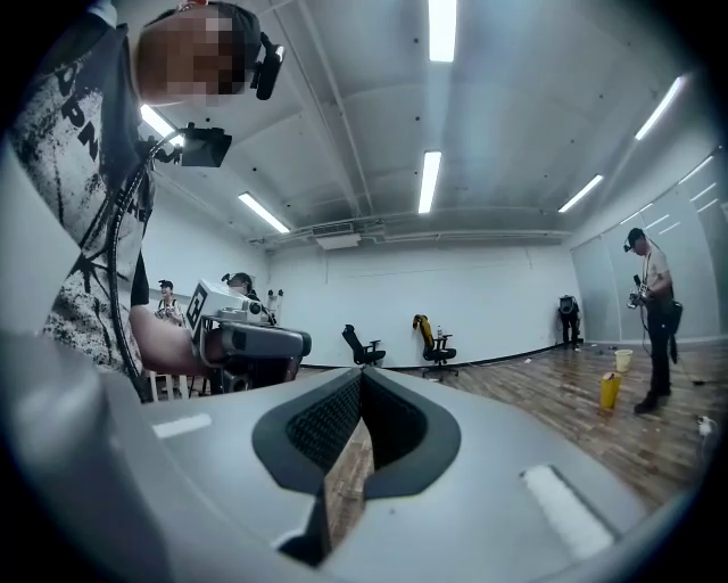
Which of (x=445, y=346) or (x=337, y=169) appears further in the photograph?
(x=445, y=346)

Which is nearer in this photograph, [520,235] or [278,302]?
[520,235]

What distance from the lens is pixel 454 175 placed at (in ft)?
9.443

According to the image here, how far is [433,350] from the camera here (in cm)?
295.8

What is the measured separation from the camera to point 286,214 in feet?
11.408

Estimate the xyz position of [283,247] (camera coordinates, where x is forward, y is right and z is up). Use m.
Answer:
(4.619, -2.307, 1.046)

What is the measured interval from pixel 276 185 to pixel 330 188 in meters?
0.994

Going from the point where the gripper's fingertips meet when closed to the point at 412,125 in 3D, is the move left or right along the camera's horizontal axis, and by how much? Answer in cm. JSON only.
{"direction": "right", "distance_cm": 70.3}

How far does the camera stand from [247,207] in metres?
2.950

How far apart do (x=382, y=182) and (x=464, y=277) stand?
8.768ft

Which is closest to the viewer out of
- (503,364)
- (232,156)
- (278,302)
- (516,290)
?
(232,156)

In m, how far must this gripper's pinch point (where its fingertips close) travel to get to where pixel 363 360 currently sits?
3.364

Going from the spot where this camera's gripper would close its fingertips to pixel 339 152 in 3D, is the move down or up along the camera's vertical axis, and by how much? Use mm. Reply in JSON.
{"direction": "up", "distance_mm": 1990}

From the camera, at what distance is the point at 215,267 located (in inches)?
114.44

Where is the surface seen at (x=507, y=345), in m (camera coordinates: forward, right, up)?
(3.067, 3.193, -1.368)

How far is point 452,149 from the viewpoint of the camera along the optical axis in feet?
7.535

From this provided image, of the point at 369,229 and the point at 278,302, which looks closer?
the point at 369,229

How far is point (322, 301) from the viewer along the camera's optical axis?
4127 mm

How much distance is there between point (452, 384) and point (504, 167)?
4172 millimetres

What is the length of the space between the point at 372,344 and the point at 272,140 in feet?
13.356

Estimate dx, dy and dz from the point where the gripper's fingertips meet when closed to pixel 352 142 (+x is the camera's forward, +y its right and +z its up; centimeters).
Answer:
(188.7, -16.4, 201.0)

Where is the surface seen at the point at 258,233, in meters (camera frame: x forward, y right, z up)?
(3.754, -2.586, 1.229)

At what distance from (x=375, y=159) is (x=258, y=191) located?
2.176 metres

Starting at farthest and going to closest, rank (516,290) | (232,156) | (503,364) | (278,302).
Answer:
(278,302)
(516,290)
(503,364)
(232,156)

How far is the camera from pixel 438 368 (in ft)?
9.960

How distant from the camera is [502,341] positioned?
3.118 m

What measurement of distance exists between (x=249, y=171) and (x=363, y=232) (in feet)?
8.068
